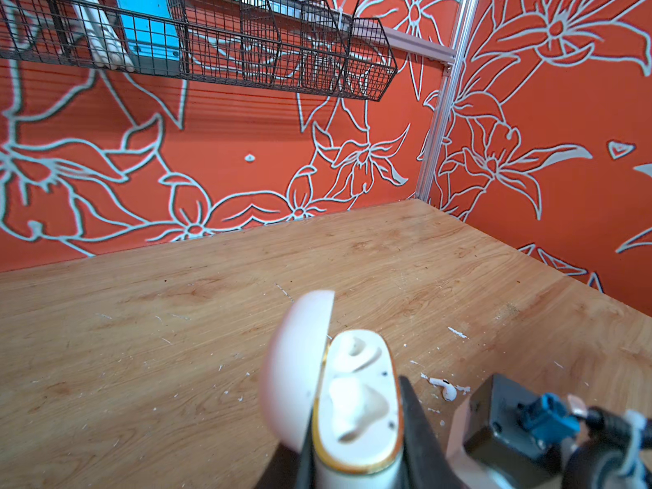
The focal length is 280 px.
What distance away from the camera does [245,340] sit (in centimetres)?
37.2

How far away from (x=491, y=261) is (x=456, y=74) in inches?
20.46

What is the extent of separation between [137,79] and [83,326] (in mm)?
338

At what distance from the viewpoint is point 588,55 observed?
1.673 ft

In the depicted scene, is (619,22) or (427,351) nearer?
(427,351)

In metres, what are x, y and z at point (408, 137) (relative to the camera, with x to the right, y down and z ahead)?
(0.252, -0.302, 0.801)

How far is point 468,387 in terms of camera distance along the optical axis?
0.33 metres

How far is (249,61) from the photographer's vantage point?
49.2 centimetres

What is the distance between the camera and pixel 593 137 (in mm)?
531

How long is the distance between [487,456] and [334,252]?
1.497ft

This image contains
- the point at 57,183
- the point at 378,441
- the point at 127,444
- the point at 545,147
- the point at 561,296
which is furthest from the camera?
the point at 545,147

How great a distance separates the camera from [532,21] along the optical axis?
0.58 metres

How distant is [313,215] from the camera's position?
0.74 meters

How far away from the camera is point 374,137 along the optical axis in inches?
28.91

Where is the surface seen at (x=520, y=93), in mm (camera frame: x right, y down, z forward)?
(486, -354, 629)

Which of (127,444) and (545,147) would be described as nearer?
(127,444)

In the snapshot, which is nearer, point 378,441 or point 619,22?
point 378,441

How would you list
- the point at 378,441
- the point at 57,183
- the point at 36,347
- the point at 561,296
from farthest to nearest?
the point at 561,296, the point at 57,183, the point at 36,347, the point at 378,441

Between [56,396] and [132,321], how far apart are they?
96 mm

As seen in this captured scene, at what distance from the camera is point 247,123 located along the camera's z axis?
558 mm

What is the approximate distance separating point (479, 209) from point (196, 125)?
0.74 m

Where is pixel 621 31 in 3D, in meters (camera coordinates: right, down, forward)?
(0.575, -0.387, 0.462)

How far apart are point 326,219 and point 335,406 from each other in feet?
2.04
